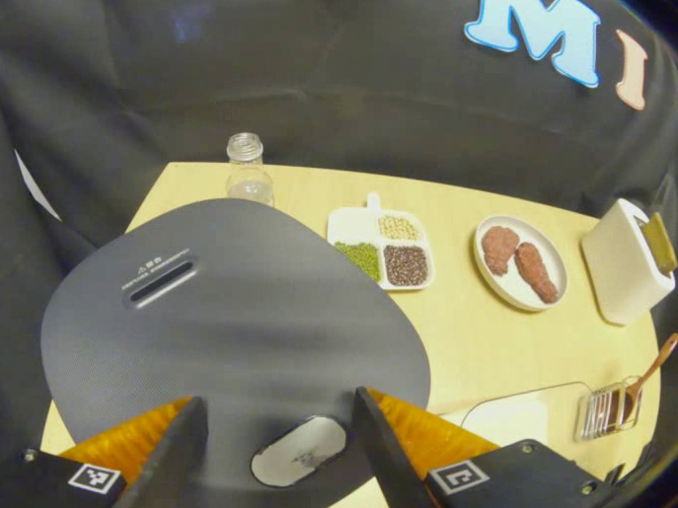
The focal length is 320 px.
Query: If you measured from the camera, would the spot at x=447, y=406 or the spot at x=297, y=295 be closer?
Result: the spot at x=297, y=295
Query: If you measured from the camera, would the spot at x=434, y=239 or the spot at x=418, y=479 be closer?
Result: the spot at x=418, y=479
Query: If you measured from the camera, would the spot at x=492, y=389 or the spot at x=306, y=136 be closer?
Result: the spot at x=492, y=389
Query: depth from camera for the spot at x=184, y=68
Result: 43.7 cm
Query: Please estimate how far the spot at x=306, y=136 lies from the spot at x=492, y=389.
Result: 60.3 cm
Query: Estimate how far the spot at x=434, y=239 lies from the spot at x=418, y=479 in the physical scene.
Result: 48.8 cm
